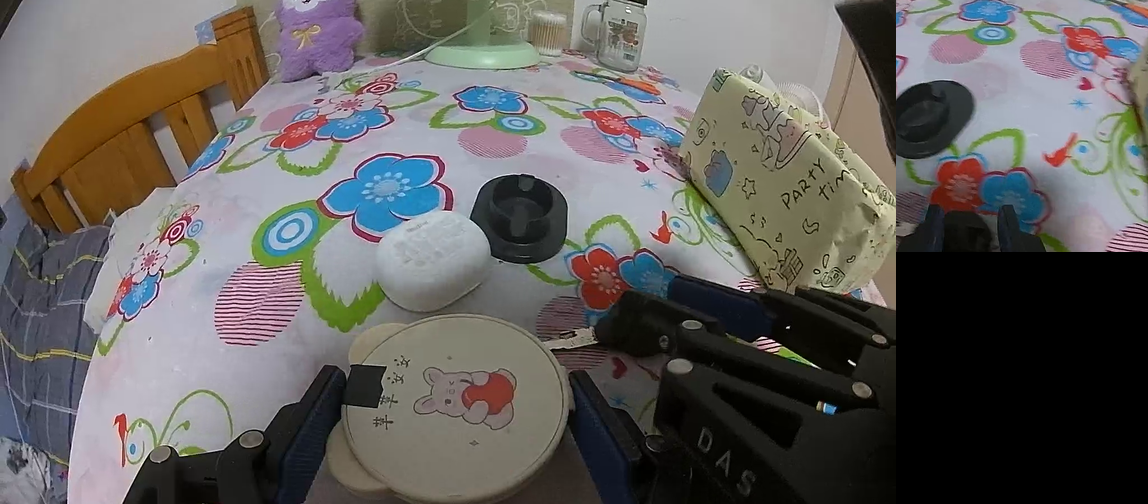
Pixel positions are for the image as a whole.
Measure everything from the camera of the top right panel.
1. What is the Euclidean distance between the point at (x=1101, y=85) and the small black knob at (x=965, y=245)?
I'd say 17.1 cm.
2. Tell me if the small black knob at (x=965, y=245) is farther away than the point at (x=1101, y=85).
no
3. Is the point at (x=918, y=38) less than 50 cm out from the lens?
yes
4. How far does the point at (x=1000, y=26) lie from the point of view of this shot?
27.3 cm.
